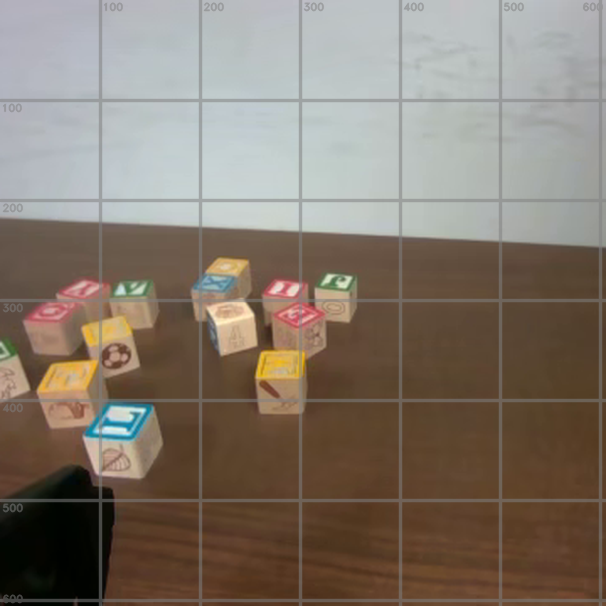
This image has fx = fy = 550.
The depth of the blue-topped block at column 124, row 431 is 306 millimetres.
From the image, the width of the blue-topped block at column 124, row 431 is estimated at 44 millimetres.
